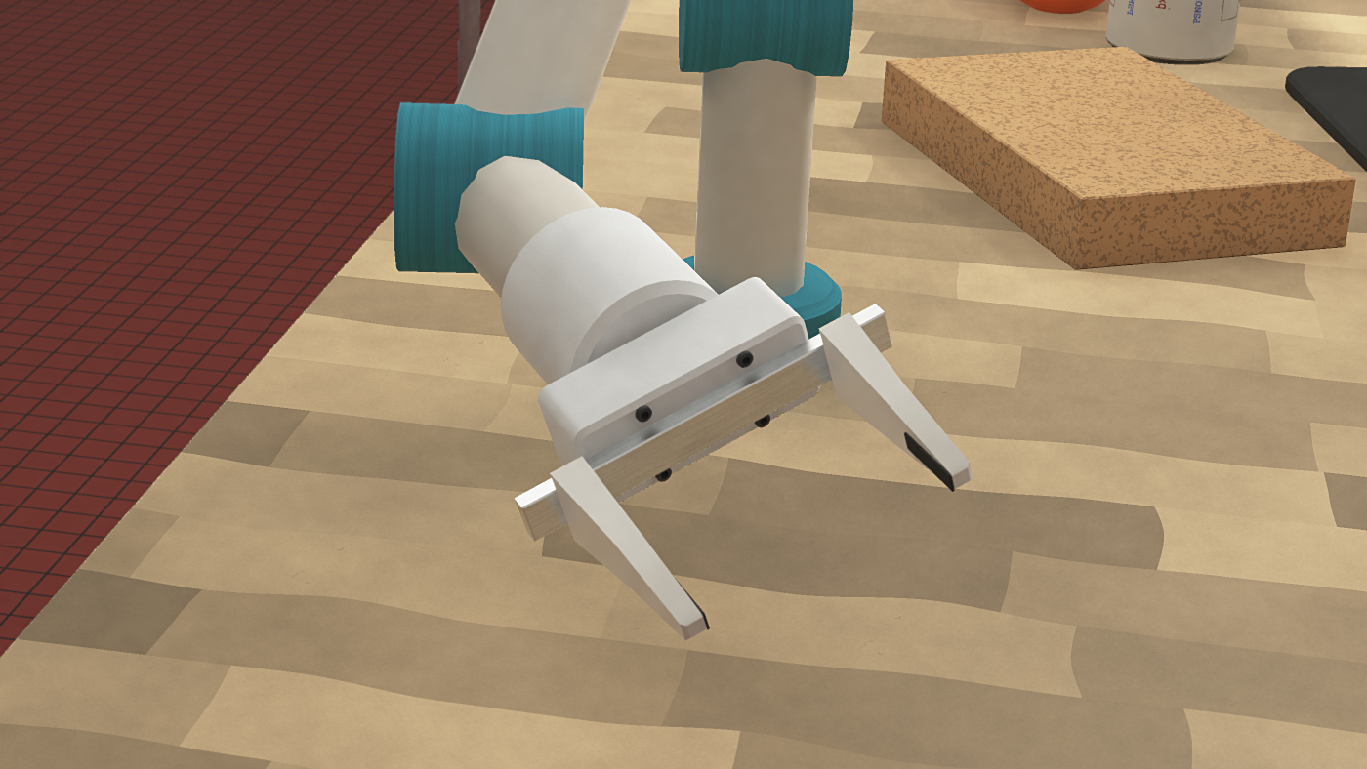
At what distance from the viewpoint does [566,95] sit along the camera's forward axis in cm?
83.0

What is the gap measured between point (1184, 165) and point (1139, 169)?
24 mm

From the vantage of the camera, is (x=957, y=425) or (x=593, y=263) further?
(x=957, y=425)

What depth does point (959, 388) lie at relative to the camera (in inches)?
38.26

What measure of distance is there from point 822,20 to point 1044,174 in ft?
0.802

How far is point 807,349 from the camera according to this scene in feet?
2.359

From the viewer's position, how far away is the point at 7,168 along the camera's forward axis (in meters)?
3.167

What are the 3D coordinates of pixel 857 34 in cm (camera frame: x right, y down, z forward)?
(10.2, -20.5, 144.7)

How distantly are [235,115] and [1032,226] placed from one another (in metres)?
2.423

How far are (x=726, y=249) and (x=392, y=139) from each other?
8.025ft

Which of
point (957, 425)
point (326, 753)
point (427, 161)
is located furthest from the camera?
point (957, 425)

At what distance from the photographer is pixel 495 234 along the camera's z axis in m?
0.785

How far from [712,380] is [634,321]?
0.103ft

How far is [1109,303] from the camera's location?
1.065 m

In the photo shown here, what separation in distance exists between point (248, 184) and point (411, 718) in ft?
8.168

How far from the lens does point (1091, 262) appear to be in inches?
43.31

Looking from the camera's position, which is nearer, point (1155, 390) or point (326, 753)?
point (326, 753)

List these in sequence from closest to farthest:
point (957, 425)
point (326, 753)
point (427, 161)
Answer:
point (326, 753)
point (427, 161)
point (957, 425)

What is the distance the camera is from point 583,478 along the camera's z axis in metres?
0.691

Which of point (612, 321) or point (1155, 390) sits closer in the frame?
point (612, 321)

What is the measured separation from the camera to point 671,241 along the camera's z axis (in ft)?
3.649

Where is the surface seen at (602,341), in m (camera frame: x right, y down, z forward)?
(-0.024, -0.013, 0.724)

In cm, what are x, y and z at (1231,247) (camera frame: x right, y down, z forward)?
(24.9, -6.2, 112.1)
